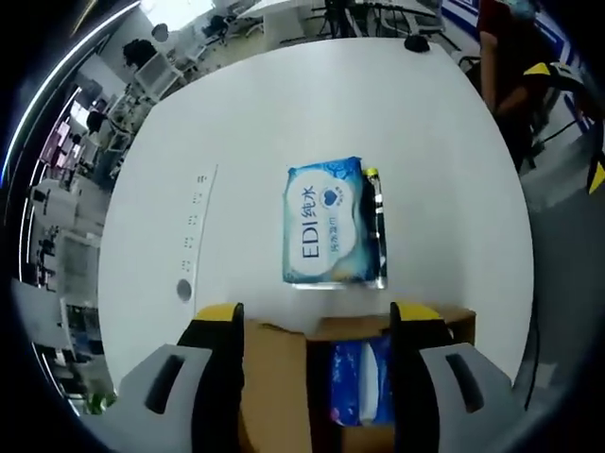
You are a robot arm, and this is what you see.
**The thin dark tray at (x=378, y=226) is how far from the blue-and-white wipes pack at (x=327, y=223)? Round it.**
9 centimetres.

**how long the blue-and-white wipes pack at (x=327, y=223) is? Round it.**
12 centimetres.

**Can you tell how far the blue-and-white wipes pack at (x=327, y=223) is from the camera? Round it.**
19 centimetres.

**gripper aperture needed for the blue-and-white wipes pack at (x=327, y=223)? Round it.**
8 centimetres.

**How far off is the thin dark tray at (x=378, y=226) from whoever took this picture? Round it.**
24 centimetres.

